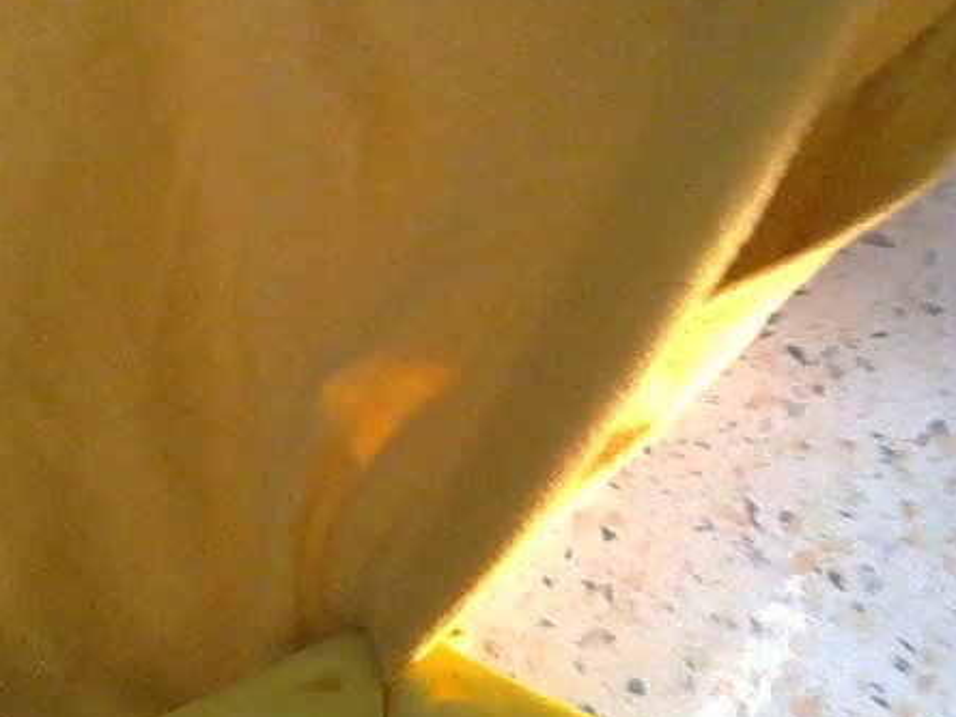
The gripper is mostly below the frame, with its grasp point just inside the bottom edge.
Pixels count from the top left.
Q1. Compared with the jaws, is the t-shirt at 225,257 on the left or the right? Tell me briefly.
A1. The answer is left.

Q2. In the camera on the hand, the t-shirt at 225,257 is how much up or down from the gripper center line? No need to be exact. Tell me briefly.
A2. Roughly 4cm up.

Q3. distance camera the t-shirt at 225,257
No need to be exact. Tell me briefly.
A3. Estimated at 12cm.

